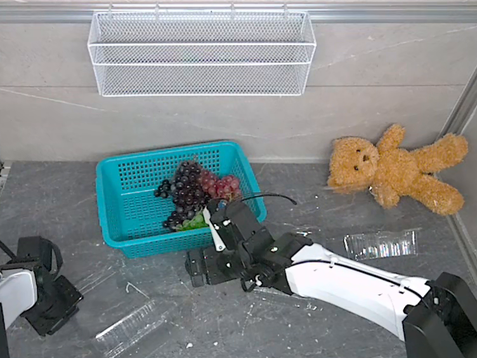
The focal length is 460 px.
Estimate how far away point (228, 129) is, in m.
1.186
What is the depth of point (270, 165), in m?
1.235
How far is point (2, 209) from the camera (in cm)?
114.1
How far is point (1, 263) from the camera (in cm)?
103.7
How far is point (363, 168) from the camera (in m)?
1.102
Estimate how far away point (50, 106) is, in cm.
113.1
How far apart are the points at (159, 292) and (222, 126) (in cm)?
45.7
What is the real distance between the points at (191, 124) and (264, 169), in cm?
22.9
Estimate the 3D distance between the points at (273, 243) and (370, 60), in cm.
57.6
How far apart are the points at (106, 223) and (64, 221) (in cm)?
18.4
